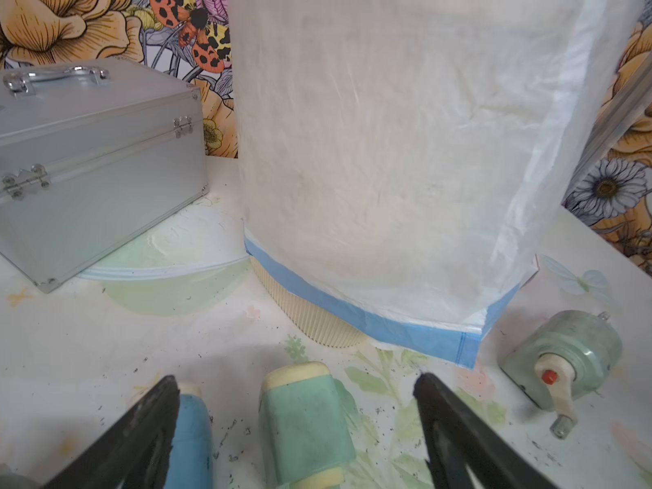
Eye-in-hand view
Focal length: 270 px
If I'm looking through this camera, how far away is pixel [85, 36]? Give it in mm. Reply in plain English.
About 395 millimetres from the camera.
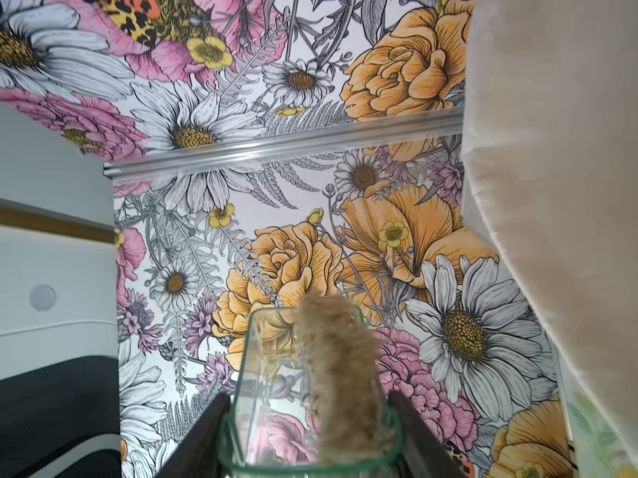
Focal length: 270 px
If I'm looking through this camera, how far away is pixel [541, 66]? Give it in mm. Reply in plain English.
About 152 millimetres from the camera.
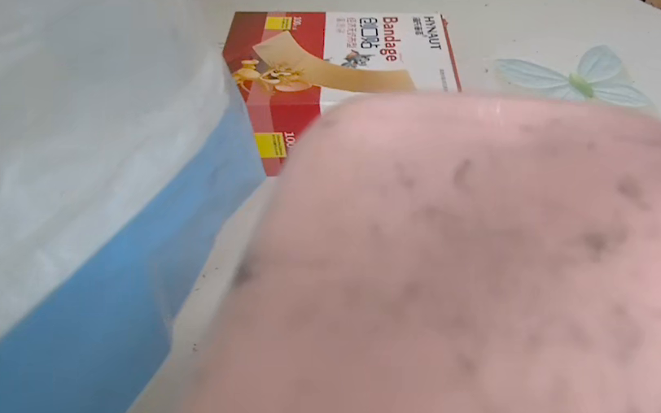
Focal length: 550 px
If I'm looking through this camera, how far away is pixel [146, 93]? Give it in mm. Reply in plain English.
About 118 millimetres from the camera.
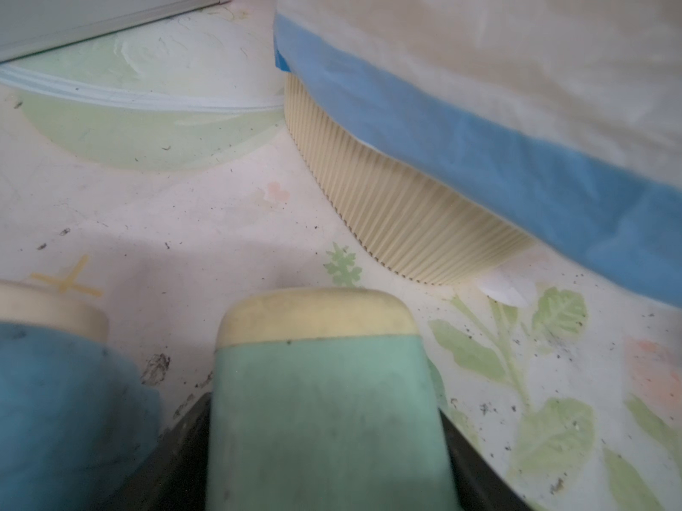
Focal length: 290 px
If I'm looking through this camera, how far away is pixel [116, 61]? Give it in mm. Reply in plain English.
About 204 millimetres from the camera.
